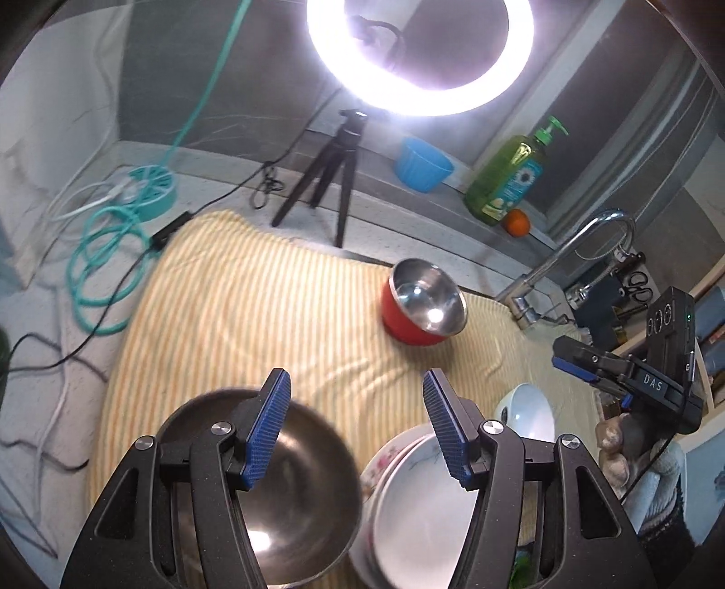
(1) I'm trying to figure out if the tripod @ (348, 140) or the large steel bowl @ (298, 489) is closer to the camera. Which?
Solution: the large steel bowl
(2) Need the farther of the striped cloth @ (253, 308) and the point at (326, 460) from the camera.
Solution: the striped cloth @ (253, 308)
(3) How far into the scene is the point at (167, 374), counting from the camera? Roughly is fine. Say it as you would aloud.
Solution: twenty centimetres
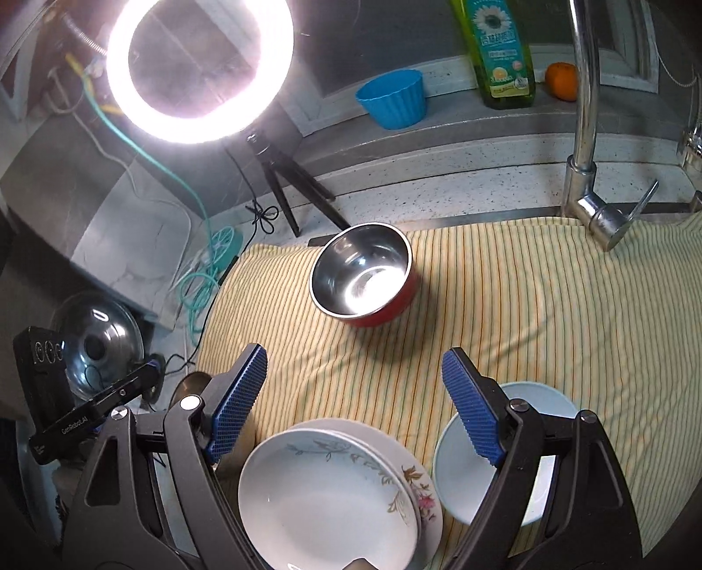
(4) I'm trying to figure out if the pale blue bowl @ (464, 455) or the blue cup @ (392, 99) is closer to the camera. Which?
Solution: the pale blue bowl
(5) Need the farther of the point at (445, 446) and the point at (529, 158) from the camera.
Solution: the point at (529, 158)
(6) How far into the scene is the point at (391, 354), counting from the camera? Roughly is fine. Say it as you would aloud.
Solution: twenty-six centimetres
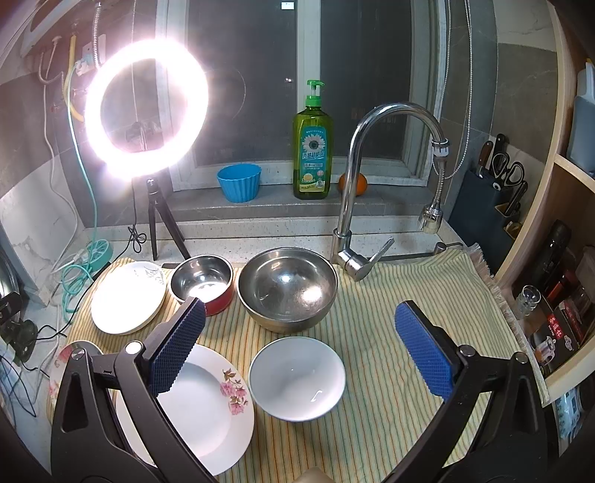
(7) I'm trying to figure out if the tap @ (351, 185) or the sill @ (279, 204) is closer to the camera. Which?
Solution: the tap
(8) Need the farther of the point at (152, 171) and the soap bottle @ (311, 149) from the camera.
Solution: the soap bottle @ (311, 149)
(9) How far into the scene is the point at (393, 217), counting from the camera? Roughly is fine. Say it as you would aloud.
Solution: fifty-six centimetres
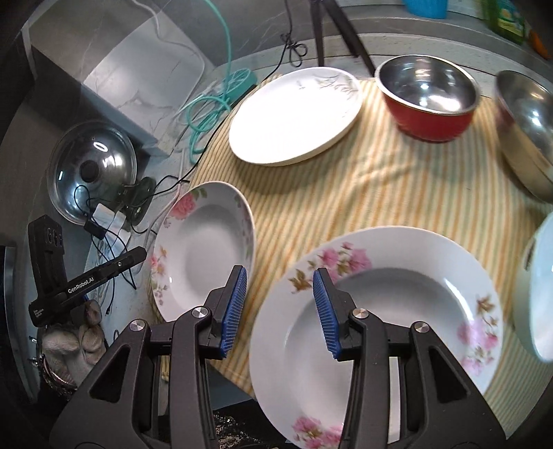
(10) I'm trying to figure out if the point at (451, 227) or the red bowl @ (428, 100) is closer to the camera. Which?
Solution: the point at (451, 227)
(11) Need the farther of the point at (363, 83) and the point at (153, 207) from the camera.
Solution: the point at (153, 207)
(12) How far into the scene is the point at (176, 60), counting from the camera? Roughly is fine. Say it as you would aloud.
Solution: forty centimetres
